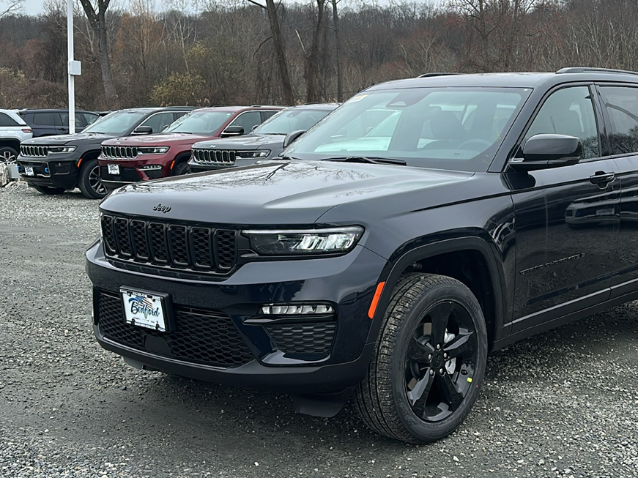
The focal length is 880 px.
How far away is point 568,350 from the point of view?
5.55 meters

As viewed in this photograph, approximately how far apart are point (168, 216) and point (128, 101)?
142ft

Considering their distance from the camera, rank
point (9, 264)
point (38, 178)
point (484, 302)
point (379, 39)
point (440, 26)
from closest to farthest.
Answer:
point (484, 302) < point (9, 264) < point (38, 178) < point (440, 26) < point (379, 39)

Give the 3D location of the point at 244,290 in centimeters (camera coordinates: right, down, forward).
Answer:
(-30, 21, 366)

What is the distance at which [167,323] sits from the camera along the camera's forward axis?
3.94m

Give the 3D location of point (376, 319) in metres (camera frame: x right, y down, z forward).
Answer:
(0.24, 0.34, 3.72)

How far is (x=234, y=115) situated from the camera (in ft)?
54.4

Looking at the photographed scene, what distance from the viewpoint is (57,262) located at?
9318 millimetres

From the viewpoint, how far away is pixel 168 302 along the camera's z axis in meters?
3.92

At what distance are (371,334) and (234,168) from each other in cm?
168

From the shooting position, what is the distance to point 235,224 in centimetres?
373

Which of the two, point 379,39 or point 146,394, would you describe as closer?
point 146,394

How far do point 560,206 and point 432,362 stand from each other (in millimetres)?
1259

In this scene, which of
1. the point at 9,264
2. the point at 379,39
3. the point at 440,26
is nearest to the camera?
the point at 9,264

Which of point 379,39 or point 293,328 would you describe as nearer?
point 293,328

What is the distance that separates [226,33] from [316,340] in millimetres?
44483

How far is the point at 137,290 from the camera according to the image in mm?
4064

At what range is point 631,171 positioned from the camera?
5.25 metres

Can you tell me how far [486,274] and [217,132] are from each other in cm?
1227

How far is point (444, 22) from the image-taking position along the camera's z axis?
31838 mm

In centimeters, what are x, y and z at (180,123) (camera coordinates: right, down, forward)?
(-255, -215, 1663)

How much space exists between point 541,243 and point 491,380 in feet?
2.96

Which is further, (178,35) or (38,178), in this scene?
(178,35)
